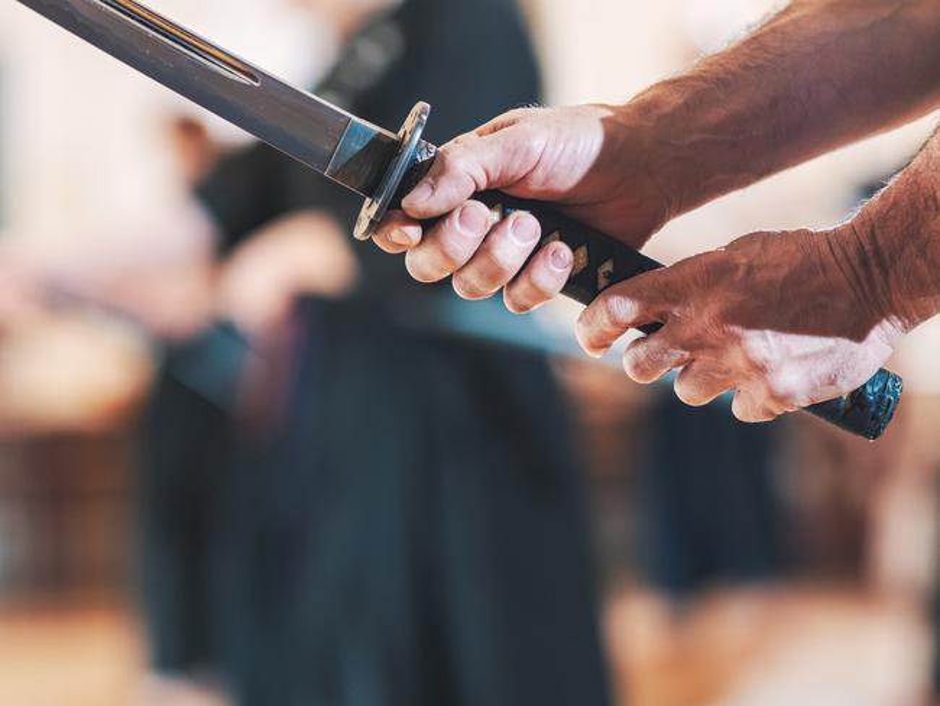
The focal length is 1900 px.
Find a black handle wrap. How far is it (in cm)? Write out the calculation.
Location: (628, 262)
Opposite edges: (420, 162), (888, 418)
Apparent size = √((888 − 420)² + (418 − 162)²) = 533 px
Physical size ≈ 26.8 cm
Depth = focal length × physical size / apparent size = 1900 × 26.8 / 533 = 95.5 cm
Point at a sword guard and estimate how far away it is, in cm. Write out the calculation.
Location: (396, 171)
Opposite edges: (360, 239), (430, 106)
Apparent size = √((430 − 360)² + (239 − 106)²) = 150 px
Physical size ≈ 7.0 cm
Depth = focal length × physical size / apparent size = 1900 × 7.0 / 150 = 88.7 cm
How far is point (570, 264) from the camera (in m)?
0.94
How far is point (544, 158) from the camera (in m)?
0.94
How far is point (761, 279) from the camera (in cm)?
95.0
